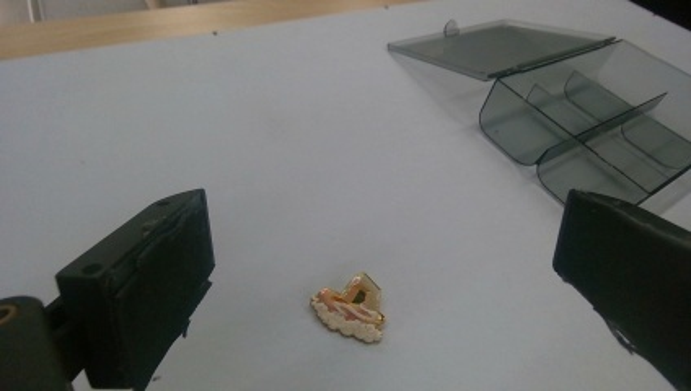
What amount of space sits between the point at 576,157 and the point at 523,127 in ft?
0.136

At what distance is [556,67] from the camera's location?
0.300 metres

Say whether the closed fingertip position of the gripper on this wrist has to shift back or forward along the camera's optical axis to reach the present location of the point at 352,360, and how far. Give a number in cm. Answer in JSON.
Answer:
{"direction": "forward", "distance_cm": 5.6}

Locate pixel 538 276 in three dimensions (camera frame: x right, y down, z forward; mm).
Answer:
(115, 48, 209)

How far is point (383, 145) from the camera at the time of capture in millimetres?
263

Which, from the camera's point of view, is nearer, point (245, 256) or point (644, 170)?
point (245, 256)

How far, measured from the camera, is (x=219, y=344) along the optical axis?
164mm

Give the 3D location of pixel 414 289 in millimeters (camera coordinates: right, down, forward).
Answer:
(38, 51, 194)

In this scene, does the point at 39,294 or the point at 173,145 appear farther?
the point at 173,145

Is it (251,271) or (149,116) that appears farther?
(149,116)

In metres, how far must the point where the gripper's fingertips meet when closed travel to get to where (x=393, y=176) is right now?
0.136

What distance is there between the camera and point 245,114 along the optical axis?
0.870 feet

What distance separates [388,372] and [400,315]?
0.029 m

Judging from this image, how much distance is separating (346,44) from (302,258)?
24.0 centimetres

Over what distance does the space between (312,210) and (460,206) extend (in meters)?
0.099

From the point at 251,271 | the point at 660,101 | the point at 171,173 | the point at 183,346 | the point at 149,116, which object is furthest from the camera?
the point at 660,101

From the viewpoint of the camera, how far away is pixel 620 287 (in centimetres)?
7.4

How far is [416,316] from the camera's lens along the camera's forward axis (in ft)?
0.606

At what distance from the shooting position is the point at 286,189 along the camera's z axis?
22.5 cm

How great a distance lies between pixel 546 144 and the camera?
0.802 feet

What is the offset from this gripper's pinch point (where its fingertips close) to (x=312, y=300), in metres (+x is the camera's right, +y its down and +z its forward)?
(-0.027, 0.051, 0.066)

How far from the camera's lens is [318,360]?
16.5 centimetres

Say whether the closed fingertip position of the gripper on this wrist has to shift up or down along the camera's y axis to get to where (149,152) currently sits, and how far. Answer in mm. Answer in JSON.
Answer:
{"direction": "up", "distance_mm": 31}

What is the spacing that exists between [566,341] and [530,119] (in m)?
0.144

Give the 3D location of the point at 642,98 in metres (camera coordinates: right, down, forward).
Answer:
(0.284, -0.093, 0.336)

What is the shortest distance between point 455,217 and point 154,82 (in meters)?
0.250

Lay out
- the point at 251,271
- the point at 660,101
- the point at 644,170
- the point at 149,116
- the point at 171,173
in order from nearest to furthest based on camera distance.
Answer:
the point at 251,271 → the point at 171,173 → the point at 149,116 → the point at 644,170 → the point at 660,101
